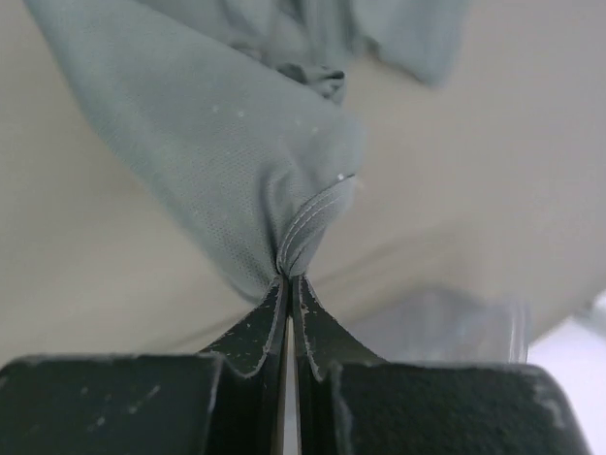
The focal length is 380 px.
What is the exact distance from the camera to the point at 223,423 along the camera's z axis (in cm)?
3.3

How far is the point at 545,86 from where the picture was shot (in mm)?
374

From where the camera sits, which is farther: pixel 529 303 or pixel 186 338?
pixel 529 303

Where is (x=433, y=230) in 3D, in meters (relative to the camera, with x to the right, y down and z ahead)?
(0.127, 0.003, 0.370)

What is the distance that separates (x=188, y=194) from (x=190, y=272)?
0.405ft

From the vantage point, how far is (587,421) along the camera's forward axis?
488mm

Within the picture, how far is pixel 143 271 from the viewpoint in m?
0.257

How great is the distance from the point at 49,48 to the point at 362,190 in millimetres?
226

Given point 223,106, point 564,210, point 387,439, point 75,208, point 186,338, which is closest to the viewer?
point 387,439

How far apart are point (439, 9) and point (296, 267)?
0.842 feet

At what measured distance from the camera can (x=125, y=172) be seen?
0.762 ft

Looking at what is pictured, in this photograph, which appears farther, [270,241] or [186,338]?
[186,338]

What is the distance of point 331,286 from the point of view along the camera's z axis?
335mm

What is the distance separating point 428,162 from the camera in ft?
1.108

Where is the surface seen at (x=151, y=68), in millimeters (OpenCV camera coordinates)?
(-72, -76, 180)

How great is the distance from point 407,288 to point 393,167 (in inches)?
5.08

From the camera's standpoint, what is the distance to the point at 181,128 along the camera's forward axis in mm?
171

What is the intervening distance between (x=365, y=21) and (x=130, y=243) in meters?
0.222

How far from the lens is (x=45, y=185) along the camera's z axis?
0.707 feet

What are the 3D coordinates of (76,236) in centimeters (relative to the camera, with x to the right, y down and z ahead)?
(-14.0, 0.5, 23.1)

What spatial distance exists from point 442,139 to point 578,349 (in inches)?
18.30

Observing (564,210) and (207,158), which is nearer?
(207,158)

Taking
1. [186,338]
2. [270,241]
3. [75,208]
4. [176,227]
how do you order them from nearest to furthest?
1. [270,241]
2. [75,208]
3. [176,227]
4. [186,338]
